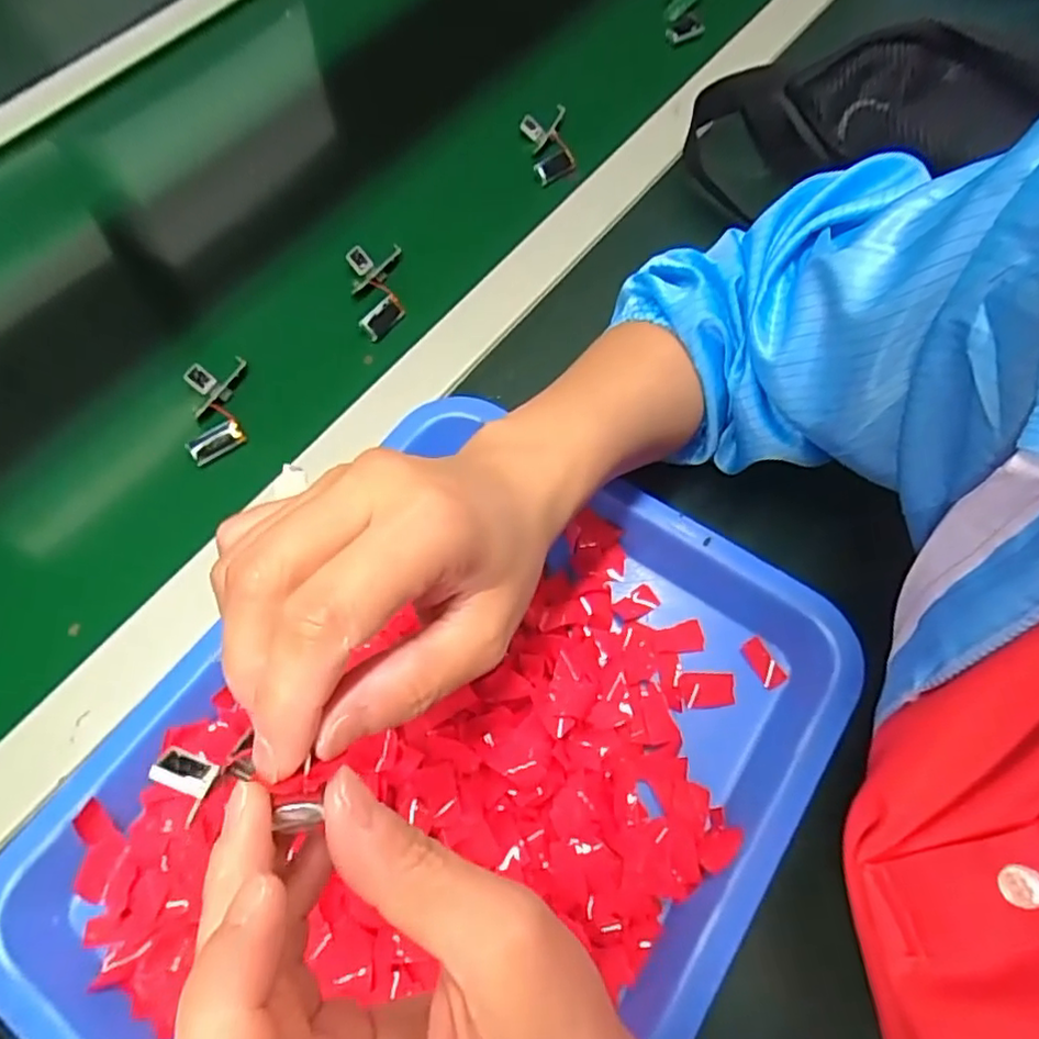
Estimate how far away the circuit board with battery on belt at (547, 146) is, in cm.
51.3
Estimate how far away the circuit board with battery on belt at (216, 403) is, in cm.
41.4
